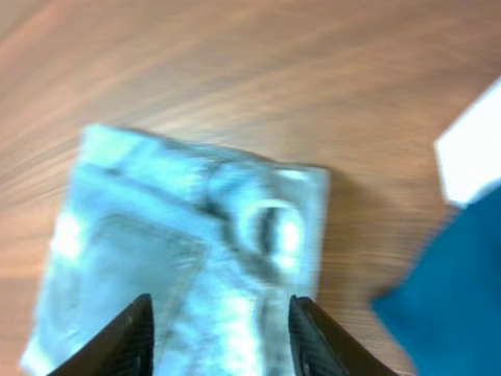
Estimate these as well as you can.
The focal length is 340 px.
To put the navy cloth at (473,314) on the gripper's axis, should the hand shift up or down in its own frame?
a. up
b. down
b
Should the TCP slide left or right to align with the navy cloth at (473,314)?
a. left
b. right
b
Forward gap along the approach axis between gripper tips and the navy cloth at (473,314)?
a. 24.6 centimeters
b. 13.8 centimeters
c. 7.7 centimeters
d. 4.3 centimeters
d
